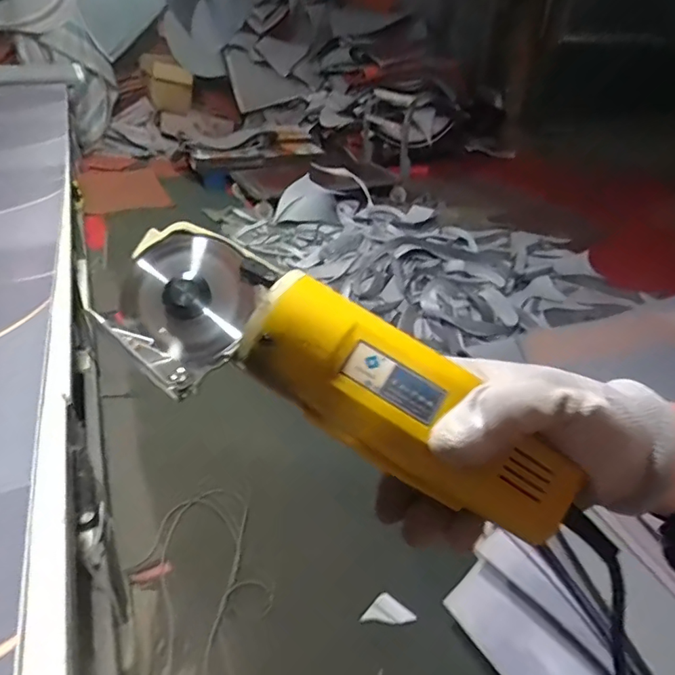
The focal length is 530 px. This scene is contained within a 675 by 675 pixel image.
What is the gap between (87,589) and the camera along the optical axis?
3.604 ft

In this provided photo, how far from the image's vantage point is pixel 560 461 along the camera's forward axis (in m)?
0.245

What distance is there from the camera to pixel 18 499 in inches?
32.58

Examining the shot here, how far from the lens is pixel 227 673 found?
53.39 inches

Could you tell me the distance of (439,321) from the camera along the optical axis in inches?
110.80

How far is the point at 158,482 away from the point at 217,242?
187.1 centimetres

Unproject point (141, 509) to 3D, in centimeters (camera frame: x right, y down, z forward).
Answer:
(-72.0, 63.5, 195.6)

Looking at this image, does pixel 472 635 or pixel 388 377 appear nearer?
pixel 388 377

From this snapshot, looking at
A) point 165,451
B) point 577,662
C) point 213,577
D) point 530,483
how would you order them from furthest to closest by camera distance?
point 165,451 > point 213,577 > point 577,662 > point 530,483

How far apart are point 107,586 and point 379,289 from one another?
199.7 centimetres

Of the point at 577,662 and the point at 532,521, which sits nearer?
the point at 532,521

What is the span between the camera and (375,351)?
0.825ft

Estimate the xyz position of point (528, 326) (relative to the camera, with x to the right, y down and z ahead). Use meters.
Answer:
(1.003, -0.055, 2.793)

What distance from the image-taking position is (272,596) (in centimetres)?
151.9

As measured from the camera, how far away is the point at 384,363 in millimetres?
250

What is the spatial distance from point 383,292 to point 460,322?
17.37 inches

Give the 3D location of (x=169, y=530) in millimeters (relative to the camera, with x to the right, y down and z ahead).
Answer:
(-529, 608, 1670)

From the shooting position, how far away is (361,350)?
9.90 inches

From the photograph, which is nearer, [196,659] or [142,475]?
[196,659]

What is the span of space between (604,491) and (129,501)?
1980 mm

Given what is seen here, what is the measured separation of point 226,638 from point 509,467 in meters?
1.445

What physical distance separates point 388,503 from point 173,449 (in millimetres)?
1802

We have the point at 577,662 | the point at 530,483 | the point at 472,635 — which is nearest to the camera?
the point at 530,483
